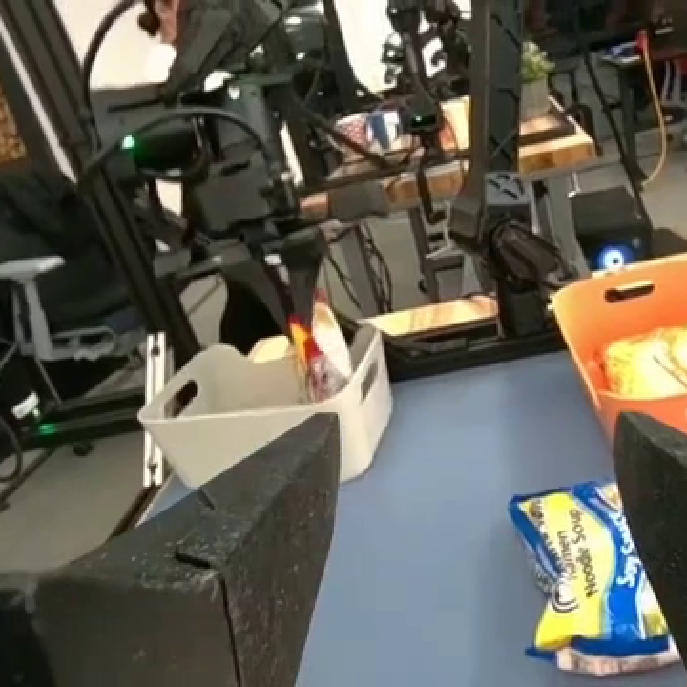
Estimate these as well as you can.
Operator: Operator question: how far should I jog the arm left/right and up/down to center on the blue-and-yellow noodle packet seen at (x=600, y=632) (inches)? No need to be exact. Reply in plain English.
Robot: Jog 3 in to the right and 7 in down.
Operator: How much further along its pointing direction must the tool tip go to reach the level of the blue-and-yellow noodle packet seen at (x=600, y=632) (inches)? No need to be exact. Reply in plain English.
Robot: Roughly 5 in ahead of the tips.
